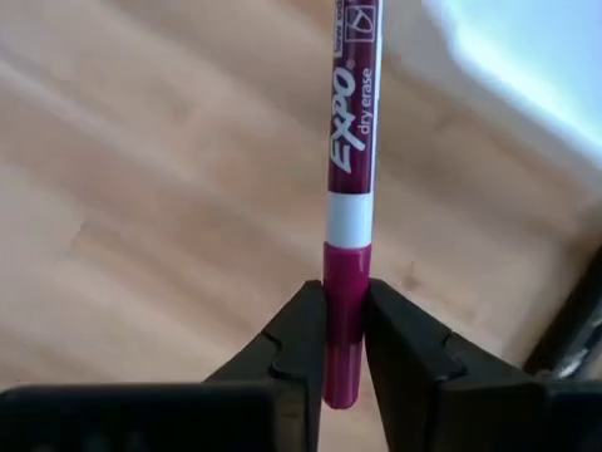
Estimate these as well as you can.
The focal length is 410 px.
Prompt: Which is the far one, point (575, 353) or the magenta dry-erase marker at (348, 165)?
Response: point (575, 353)

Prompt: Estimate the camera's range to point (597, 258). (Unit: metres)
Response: 0.238

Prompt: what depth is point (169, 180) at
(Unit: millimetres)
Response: 208

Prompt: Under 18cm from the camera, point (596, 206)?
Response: no

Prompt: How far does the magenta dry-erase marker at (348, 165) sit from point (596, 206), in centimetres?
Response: 21.7

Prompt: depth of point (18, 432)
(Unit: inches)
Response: 1.5

